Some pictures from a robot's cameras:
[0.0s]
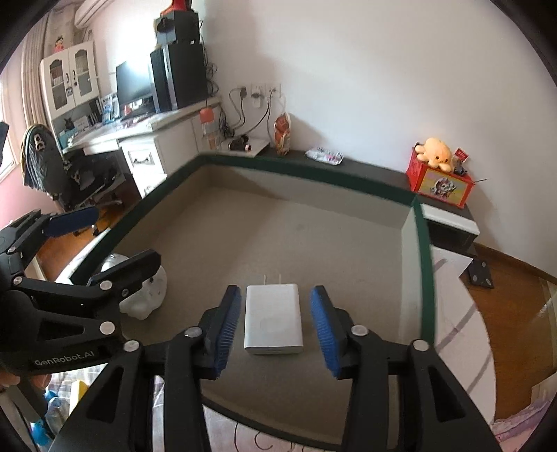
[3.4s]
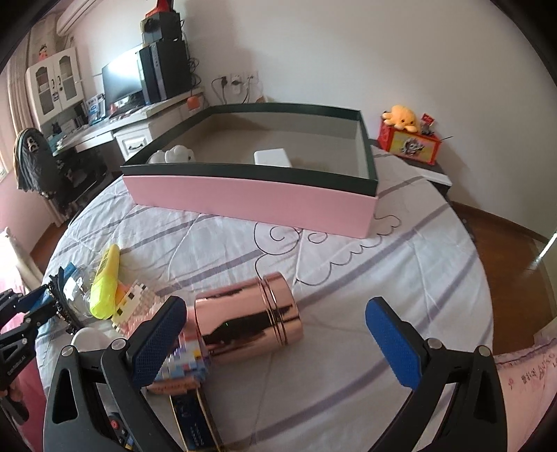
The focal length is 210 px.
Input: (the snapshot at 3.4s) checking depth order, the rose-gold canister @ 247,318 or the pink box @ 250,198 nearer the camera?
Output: The rose-gold canister.
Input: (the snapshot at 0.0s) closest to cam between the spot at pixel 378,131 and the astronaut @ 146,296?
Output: The astronaut @ 146,296.
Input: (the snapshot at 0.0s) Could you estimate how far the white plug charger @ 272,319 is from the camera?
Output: Approx. 5.5 in.
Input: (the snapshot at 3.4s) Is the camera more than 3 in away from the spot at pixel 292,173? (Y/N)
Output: Y.
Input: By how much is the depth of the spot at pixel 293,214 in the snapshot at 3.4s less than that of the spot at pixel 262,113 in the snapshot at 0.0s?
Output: 33.8 in.
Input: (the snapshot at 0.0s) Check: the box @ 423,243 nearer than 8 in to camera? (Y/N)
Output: Y.
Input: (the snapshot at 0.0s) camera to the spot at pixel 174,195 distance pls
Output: Approx. 9.4 in.
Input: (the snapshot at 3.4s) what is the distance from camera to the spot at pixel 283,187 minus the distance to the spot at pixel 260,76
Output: Approx. -31.9 in.
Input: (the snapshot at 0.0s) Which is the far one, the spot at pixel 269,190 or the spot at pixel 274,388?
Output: The spot at pixel 269,190.
